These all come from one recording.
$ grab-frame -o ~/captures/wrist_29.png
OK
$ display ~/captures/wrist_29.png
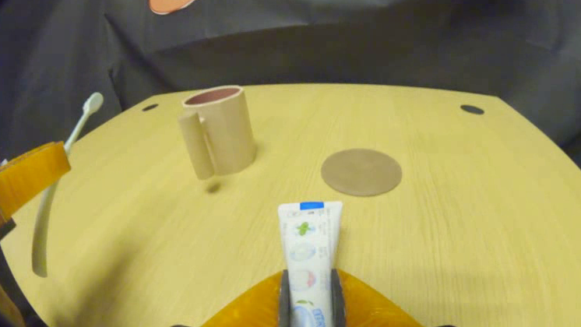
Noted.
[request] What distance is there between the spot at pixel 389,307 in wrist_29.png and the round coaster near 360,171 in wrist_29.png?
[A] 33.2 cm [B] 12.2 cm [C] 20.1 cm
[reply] C
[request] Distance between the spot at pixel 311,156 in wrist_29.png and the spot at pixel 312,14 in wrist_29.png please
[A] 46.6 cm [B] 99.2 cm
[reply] A
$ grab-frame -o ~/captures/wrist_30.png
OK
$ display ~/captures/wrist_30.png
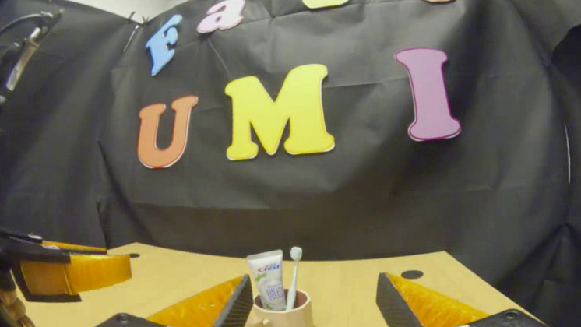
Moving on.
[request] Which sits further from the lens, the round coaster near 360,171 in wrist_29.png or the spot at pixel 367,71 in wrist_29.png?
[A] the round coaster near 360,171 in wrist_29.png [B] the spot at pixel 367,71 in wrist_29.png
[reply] B
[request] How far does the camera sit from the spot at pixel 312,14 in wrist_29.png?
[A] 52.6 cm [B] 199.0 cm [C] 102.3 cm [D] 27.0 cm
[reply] A
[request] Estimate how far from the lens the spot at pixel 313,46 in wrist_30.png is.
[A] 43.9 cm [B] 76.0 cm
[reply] B
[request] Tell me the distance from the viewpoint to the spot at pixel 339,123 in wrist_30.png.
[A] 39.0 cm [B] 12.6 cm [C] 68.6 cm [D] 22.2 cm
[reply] C
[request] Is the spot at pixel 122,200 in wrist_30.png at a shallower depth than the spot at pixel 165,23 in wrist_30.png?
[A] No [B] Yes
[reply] B
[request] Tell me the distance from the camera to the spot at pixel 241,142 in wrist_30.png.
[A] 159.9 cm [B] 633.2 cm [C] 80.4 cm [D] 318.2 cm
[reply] C
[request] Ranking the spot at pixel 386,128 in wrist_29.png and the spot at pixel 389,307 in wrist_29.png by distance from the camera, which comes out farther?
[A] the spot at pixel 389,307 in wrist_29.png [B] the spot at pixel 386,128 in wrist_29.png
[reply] B
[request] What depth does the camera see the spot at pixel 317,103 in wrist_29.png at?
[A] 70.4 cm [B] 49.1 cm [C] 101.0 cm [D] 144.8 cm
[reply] B
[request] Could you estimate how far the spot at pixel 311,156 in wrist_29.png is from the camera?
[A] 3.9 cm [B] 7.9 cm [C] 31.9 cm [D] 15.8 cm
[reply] C
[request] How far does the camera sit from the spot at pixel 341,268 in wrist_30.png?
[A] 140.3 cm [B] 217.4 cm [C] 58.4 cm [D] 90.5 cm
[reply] C
